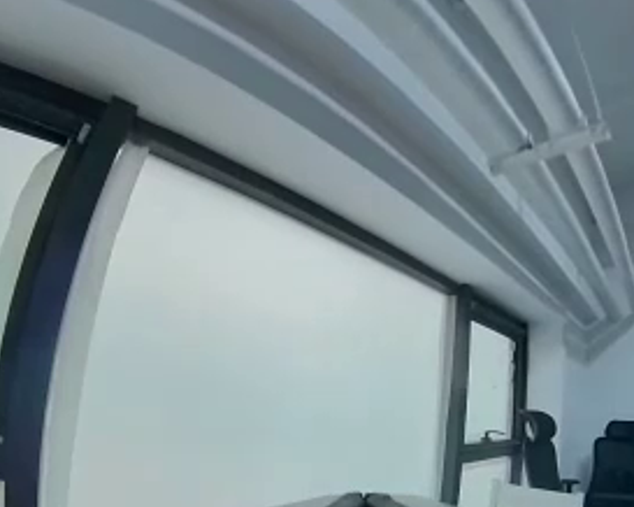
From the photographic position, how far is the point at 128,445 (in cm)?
76.4

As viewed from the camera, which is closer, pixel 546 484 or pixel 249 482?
pixel 249 482

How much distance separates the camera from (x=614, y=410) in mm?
2023

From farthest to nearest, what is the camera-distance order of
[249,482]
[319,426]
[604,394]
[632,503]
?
1. [604,394]
2. [632,503]
3. [319,426]
4. [249,482]

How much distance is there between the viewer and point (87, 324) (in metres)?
0.795

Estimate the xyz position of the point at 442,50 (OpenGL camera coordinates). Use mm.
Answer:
(303, 528, -829)

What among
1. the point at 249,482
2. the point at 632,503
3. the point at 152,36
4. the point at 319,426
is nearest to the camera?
the point at 152,36

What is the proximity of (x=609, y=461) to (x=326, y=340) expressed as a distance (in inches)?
90.42

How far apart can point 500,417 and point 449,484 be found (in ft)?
2.370

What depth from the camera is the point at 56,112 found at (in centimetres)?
79.3

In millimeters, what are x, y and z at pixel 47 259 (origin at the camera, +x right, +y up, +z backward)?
(-596, 10, -693)

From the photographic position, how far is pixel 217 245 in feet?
3.461

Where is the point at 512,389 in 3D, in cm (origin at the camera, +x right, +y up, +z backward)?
(127.7, -85.4, -195.1)

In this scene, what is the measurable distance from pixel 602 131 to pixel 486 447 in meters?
1.632

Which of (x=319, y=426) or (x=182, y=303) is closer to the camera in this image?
(x=182, y=303)

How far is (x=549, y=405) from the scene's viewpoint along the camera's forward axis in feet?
5.902

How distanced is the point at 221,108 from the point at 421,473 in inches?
62.19

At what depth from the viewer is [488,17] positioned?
70.7 cm

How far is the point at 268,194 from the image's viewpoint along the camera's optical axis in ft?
3.737

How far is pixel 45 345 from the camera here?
0.645 m

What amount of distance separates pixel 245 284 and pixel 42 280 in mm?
551

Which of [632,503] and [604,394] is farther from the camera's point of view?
[604,394]

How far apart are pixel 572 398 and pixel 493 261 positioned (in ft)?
6.532
